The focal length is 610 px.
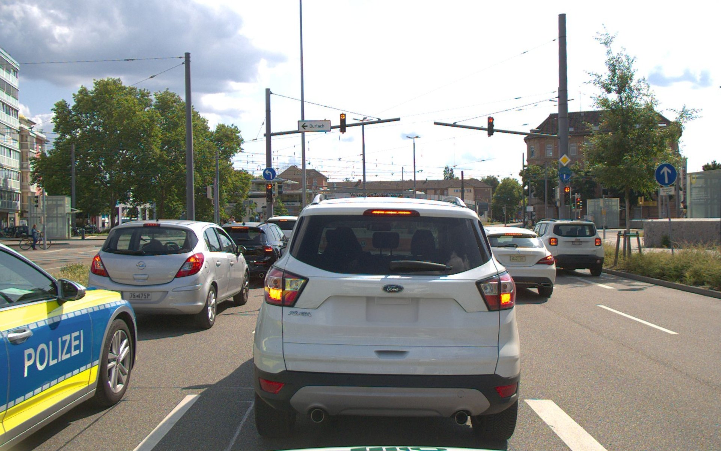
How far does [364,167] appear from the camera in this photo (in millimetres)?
76554

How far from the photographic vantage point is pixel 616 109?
66.7 feet

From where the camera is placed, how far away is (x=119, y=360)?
4963 mm

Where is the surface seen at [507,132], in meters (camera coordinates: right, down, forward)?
(6.62, -4.02, 28.50)

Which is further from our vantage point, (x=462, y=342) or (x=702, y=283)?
(x=702, y=283)

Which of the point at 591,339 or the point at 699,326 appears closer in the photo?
the point at 591,339

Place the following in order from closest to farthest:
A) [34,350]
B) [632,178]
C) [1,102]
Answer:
[34,350]
[632,178]
[1,102]

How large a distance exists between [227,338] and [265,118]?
69.1ft

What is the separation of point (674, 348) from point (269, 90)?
75.1 feet

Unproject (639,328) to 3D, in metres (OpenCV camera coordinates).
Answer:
(4.07, 1.52, 9.04)

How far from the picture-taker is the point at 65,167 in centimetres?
7860

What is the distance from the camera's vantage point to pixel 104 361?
180 inches

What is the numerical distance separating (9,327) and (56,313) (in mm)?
514

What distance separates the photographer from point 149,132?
7737 cm

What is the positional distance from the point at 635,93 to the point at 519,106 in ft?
30.6

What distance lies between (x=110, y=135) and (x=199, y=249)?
77.9 metres

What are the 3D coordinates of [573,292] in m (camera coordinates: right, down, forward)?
(4.65, 1.51, 13.63)

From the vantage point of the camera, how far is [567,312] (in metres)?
10.5

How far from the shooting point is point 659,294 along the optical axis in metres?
13.3

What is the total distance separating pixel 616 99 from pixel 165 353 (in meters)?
17.7

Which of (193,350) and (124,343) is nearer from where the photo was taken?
(124,343)

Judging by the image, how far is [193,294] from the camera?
8155mm

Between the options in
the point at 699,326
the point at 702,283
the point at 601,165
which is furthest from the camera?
the point at 601,165
